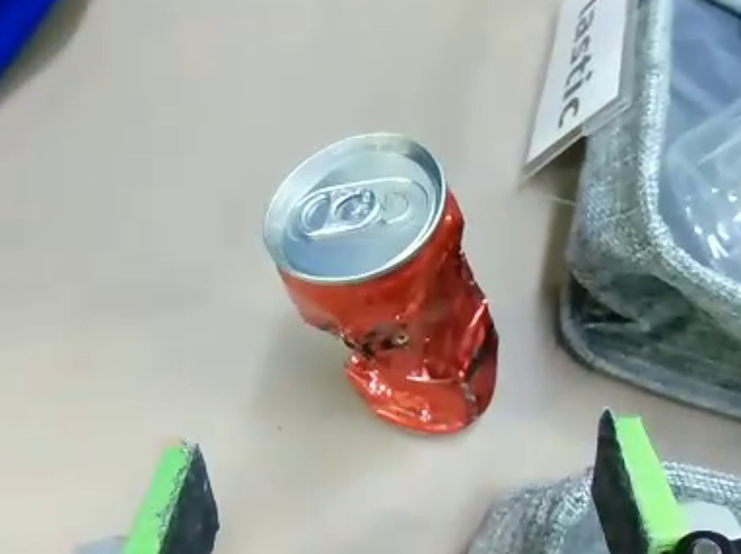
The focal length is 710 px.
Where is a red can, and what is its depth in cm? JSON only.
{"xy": [364, 222], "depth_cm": 17.7}
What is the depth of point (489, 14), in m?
0.360
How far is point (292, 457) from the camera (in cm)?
27.2
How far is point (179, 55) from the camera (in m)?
0.364
